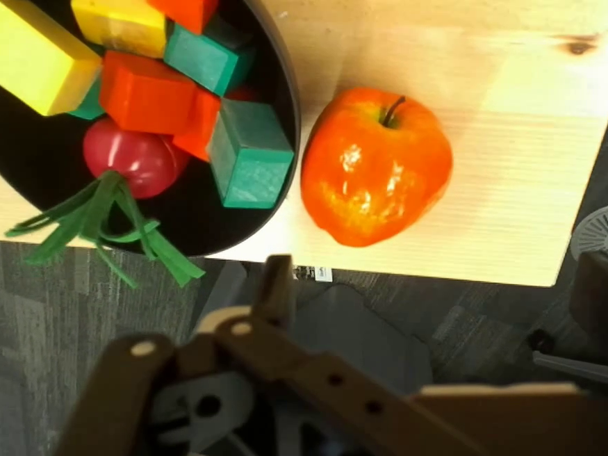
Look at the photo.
The physical width of the apple toy comes out to 0.083 m.
In the comparison between the chunky yellow block located at column 27, row 55 and the toy radish, the closer to the camera is the chunky yellow block.
The distance from the chunky yellow block located at column 27, row 55 to the red-orange block located at column 144, row 94 is 0.054 m.
